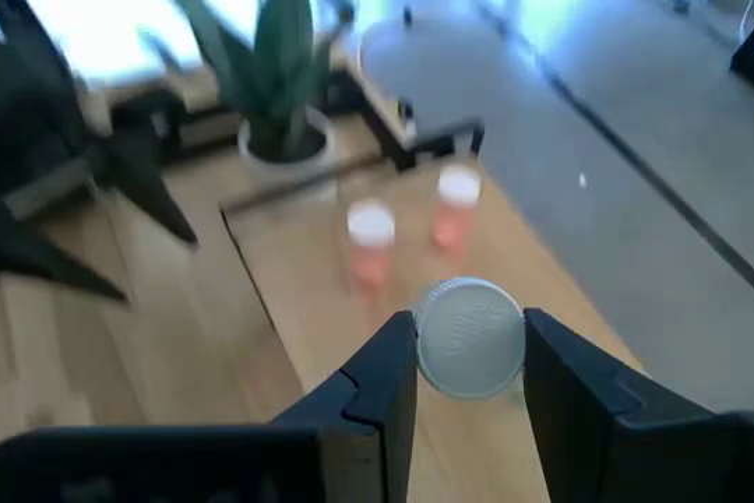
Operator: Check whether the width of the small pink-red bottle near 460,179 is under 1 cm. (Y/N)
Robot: N.
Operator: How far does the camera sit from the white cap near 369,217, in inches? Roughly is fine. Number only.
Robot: 10
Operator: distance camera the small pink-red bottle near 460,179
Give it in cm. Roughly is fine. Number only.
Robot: 28
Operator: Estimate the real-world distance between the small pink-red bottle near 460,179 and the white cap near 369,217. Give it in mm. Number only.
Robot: 63
